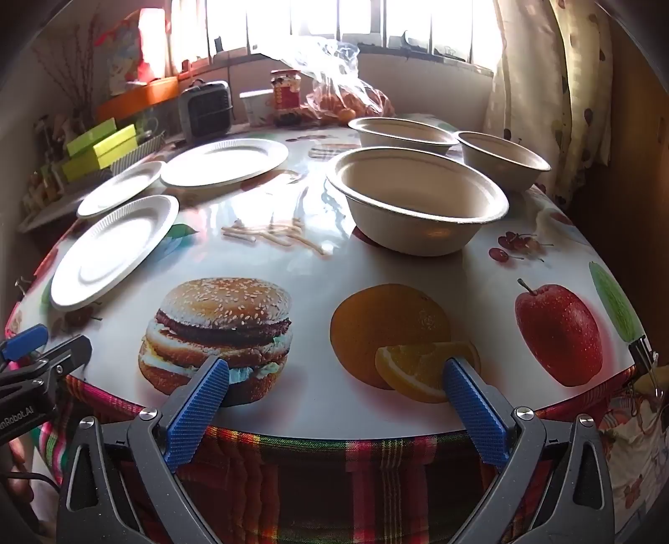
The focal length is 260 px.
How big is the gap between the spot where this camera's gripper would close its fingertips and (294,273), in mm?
59

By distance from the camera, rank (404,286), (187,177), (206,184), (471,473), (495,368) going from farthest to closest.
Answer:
(187,177) → (206,184) → (404,286) → (495,368) → (471,473)

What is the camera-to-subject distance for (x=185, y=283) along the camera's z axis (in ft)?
0.51

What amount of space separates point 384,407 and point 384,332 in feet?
0.13

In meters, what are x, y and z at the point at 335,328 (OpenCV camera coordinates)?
(0.001, 0.022, 0.132)

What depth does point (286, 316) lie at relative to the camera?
0.14m

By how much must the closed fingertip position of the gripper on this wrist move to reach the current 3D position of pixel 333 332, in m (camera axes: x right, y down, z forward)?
(-0.001, -0.012, 0.001)

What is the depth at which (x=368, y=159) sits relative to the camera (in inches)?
7.87

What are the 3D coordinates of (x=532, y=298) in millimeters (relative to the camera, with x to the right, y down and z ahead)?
(139, 9, 140)

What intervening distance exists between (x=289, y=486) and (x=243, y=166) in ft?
1.13

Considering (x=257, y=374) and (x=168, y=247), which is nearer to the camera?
(x=257, y=374)

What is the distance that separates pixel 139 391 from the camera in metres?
0.10

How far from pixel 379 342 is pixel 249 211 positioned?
0.16m

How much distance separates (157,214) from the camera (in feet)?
0.72

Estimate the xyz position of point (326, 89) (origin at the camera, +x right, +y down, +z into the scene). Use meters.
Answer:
(-0.015, -0.430, 0.450)

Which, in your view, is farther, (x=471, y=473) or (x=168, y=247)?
(x=168, y=247)

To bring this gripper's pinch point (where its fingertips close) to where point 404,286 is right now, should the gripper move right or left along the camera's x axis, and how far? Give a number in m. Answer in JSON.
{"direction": "right", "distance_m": 0.041}

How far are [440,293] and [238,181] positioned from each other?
0.798ft

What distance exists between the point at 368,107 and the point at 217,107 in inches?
12.93

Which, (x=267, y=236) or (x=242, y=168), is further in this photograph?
(x=242, y=168)

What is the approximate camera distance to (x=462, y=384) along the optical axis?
0.294 ft

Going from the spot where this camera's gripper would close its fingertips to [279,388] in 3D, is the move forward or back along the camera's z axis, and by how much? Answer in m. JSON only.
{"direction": "back", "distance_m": 0.019}

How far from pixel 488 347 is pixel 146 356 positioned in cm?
19.3

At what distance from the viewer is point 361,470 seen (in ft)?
0.30

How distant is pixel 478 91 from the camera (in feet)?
1.79

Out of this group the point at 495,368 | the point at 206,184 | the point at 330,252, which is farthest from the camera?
the point at 206,184

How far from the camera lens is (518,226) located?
0.20m
